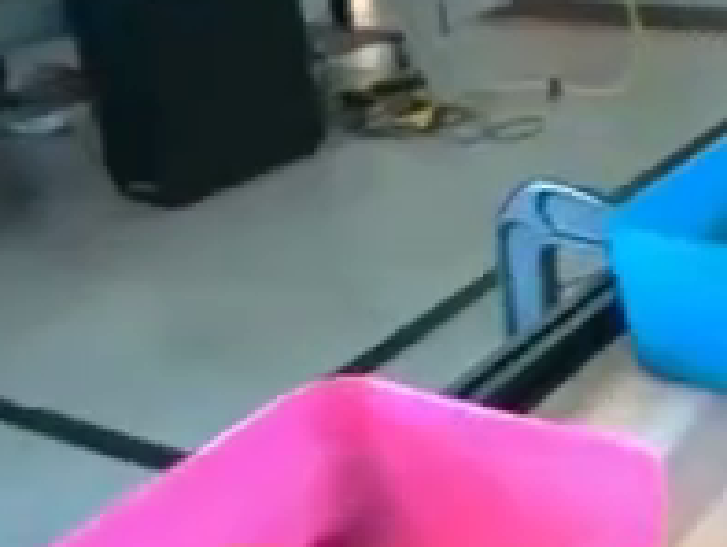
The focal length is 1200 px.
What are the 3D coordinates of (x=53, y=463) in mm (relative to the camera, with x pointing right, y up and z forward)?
(-533, -347, 2333)

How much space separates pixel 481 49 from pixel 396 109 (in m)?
0.804

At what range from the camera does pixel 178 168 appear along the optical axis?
3559 millimetres

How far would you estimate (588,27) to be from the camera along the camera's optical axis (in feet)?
16.288

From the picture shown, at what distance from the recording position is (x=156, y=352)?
2.718 meters

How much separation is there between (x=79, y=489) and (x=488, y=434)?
198.0 cm

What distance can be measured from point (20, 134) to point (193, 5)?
1088mm

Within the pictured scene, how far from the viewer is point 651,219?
0.506m

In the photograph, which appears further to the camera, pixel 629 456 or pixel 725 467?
pixel 725 467

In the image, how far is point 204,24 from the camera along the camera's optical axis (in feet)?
11.584

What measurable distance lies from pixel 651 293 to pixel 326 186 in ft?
10.357

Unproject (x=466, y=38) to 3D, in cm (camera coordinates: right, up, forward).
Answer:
(42.9, 92.8, 496.4)

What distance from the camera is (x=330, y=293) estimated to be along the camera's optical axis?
113.87 inches

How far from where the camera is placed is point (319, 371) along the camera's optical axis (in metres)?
2.526

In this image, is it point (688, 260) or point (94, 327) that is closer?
point (688, 260)

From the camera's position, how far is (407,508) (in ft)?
1.240

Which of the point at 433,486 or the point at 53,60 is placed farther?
the point at 53,60

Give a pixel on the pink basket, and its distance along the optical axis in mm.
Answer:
(433, 486), 368 mm
